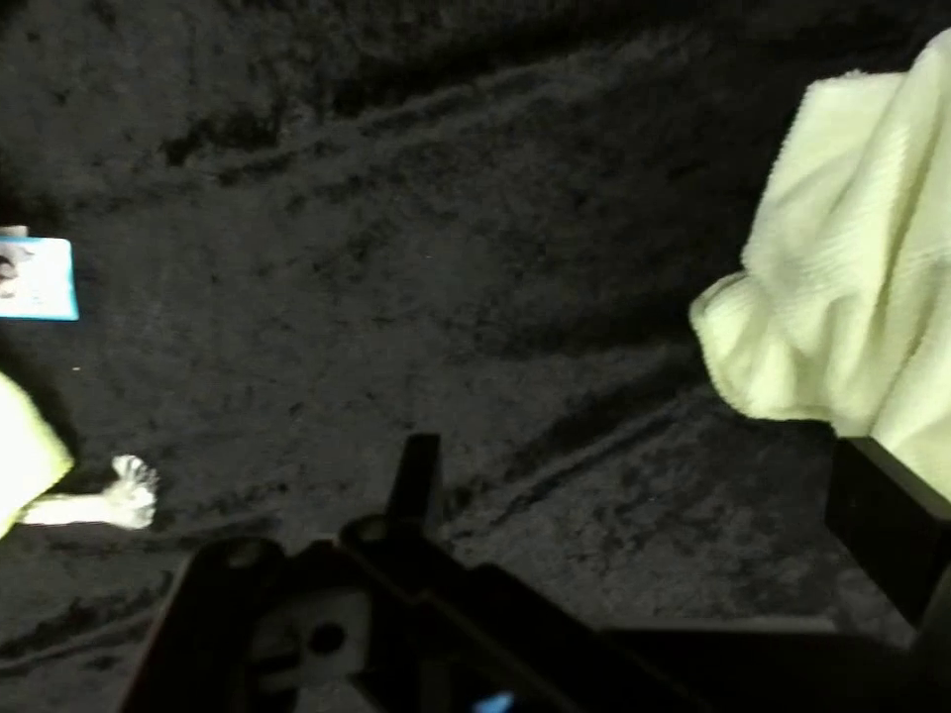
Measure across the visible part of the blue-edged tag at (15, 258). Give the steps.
Actual span ≈ 3.8 cm
Edges: (13, 318), (17, 226)
Span in pixels = √((17 - 13)² + (318 - 226)²) = 92 px
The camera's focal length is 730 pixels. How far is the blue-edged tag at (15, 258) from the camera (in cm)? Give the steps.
Depth = focal length · actual span / span in pixels = 730 · 3.8 / 92 = 30.2 cm
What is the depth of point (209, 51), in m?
0.255
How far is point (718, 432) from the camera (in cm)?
28.1
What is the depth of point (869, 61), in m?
0.234
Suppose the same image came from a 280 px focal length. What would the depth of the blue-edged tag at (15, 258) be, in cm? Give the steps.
Depth = focal length · actual span / span in pixels = 280 · 3.8 / 92 = 11.6 cm
